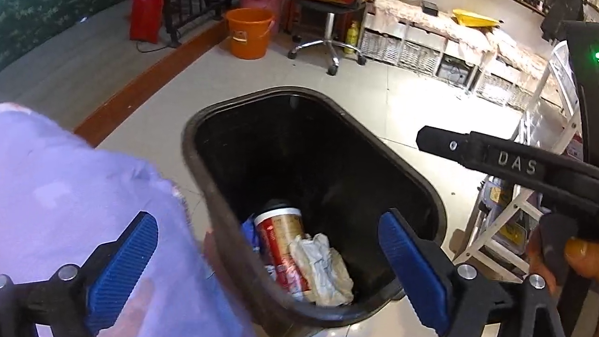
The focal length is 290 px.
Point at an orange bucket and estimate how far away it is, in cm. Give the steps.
Position in the image: (250, 32)
Opposite edges: (229, 33), (272, 33)
Apparent span = 272 - 229 = 43 px
True span: about 25.2 cm
Distance = focal length * true span / apparent span = 290 * 25.2 / 43 = 170.0 cm
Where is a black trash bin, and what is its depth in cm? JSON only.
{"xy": [403, 165], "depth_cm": 29.3}
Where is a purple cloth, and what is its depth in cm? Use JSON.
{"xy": [50, 194], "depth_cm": 18.4}
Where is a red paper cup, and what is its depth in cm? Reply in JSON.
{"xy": [282, 250], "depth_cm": 41.4}
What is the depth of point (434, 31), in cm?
147.3
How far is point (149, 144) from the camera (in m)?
1.118
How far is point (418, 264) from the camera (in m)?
0.073
